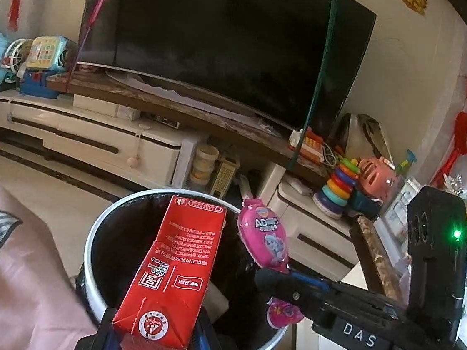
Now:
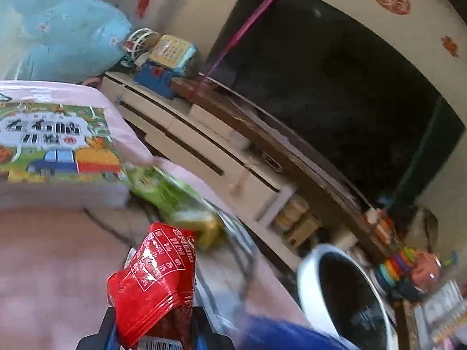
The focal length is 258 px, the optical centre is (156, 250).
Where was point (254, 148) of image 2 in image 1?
[145, 115]
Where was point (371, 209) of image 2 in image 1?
[293, 132]
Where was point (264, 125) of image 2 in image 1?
[149, 88]
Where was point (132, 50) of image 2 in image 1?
[10, 65]
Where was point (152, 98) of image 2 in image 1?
[36, 104]
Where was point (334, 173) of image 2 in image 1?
[238, 109]
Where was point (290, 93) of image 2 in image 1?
[167, 47]
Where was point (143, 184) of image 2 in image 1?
out of view
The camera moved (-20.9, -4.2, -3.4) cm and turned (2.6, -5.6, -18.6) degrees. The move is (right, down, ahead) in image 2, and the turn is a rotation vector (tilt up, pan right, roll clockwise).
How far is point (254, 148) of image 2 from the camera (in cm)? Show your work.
Same point in image 1: (145, 115)
Lens distortion: too large to triangulate
Depth ≈ 103.1 cm
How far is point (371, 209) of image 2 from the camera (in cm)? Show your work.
Same point in image 1: (293, 132)
Lens distortion: too large to triangulate
Depth ≈ 84.5 cm
